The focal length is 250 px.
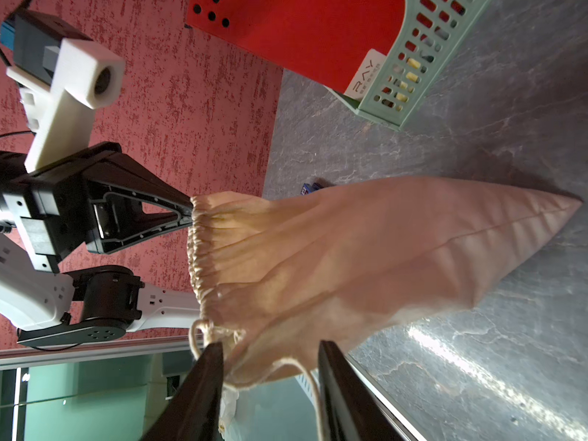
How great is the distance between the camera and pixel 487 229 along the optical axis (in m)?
0.21

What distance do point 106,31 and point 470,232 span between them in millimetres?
827

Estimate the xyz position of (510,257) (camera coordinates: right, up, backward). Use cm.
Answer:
(17.2, -2.7, -22.0)

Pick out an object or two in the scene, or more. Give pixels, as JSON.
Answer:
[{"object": "thin cord", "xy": [316, 393]}]

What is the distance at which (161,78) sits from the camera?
0.64m

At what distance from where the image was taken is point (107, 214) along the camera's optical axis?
172mm

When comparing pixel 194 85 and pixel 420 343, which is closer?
pixel 420 343

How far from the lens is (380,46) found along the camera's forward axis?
12.69 inches

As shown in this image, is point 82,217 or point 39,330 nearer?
point 82,217

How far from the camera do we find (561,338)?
0.791 ft

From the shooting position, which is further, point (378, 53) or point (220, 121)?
point (220, 121)

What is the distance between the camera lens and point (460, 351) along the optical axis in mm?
301

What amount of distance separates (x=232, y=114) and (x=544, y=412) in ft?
2.63

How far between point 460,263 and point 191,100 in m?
0.73

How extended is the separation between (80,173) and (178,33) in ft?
2.23

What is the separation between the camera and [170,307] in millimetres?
398

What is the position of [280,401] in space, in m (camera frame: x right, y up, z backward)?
(-0.035, -0.394, -0.587)

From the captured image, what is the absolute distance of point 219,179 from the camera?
0.77 metres
